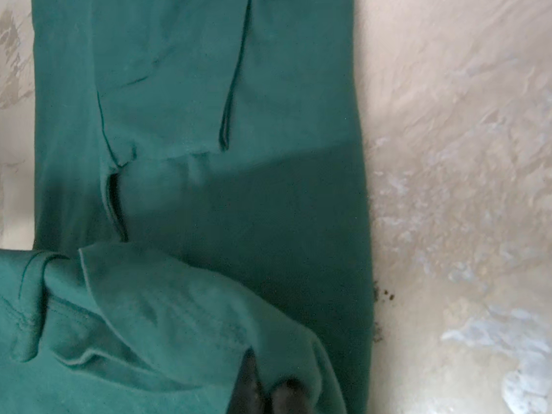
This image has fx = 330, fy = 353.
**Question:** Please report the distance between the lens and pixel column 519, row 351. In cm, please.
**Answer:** Looks like 12.5 cm.

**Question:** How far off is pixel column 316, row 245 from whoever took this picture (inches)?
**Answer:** The depth is 6.0 in.

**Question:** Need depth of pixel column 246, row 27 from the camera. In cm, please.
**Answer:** Around 16.7 cm.

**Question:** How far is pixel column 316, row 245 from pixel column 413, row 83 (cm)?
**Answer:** Roughly 7.8 cm.

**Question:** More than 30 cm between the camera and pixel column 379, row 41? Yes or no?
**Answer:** No.

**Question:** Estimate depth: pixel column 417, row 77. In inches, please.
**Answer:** 5.5 in, roughly.

